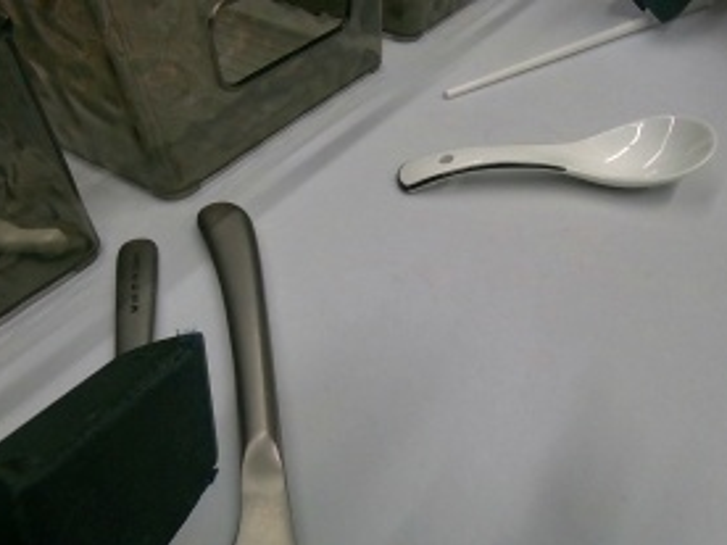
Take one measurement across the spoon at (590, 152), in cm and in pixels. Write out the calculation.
Actual size ≈ 12.1 cm
Edge pixels: (424, 156), (714, 150)
Size in pixels = sqrt((714 - 424)^2 + (156 - 150)^2) = 290 px
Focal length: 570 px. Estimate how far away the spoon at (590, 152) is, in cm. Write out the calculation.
Depth = focal length * actual size / size in pixels = 570 * 12.1 / 290 = 23.8 cm
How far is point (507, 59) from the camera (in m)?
0.325
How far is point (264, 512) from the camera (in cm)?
14.7
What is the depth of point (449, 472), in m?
0.159
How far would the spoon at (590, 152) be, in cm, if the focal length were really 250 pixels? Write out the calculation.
Depth = focal length * actual size / size in pixels = 250 * 12.1 / 290 = 10.4 cm
